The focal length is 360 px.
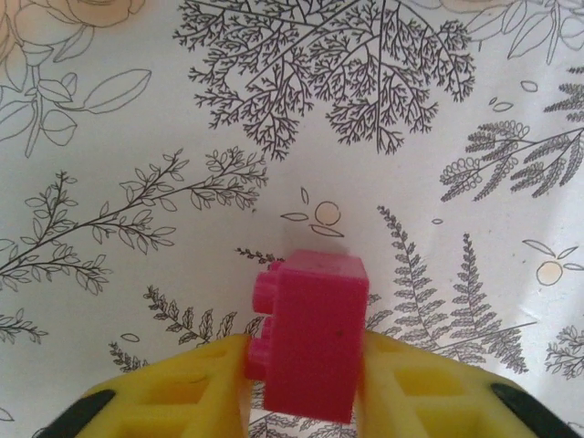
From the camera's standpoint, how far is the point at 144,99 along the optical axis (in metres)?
0.098

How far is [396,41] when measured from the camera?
0.102 m

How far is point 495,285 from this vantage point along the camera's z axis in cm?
11.0

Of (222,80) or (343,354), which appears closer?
(343,354)

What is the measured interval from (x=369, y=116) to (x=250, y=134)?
0.035m

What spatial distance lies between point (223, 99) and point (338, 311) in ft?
0.215

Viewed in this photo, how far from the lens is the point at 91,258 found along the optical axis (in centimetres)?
10.1

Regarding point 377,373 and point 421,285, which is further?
point 421,285

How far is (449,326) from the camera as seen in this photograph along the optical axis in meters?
0.110

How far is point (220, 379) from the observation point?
0.068 metres

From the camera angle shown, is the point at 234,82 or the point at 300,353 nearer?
the point at 300,353

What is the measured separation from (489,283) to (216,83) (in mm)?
102

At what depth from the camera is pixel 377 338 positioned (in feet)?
0.277

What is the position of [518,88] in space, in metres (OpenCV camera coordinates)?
(0.067, -0.040, 0.106)

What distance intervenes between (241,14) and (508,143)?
3.44 inches

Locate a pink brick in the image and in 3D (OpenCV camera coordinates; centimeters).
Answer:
[315,333], at (0.4, 2.5, 7.7)

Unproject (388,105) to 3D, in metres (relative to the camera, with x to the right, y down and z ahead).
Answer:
(0.027, -0.033, 0.103)

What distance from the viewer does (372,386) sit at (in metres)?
0.067
